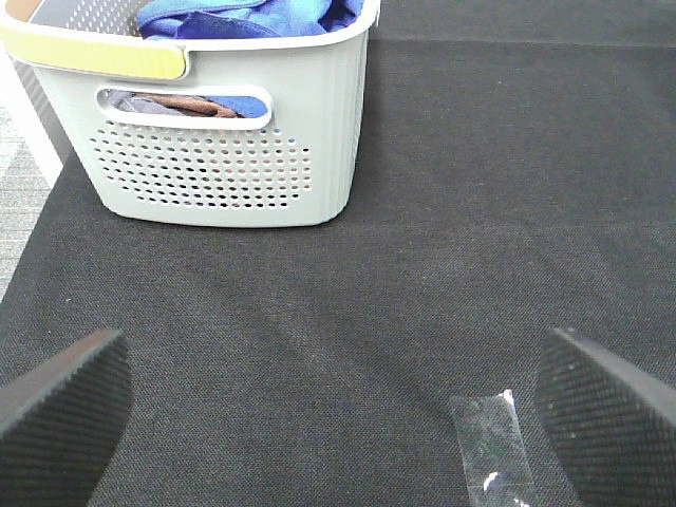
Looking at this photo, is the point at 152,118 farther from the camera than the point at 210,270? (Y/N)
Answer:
N
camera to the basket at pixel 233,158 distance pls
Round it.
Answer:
40 cm
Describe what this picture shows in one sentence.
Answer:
A light grey basket with a yellow strip on its rim holds blue and other coloured cloths on a black fabric-covered surface, with a clear strip of plastic lying near the ridged gripper fingers in the foreground.
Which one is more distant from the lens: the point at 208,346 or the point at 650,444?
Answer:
The point at 208,346
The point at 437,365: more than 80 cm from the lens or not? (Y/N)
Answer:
N
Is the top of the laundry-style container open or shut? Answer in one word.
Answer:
Open
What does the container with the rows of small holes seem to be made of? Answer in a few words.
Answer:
Light grey plastic
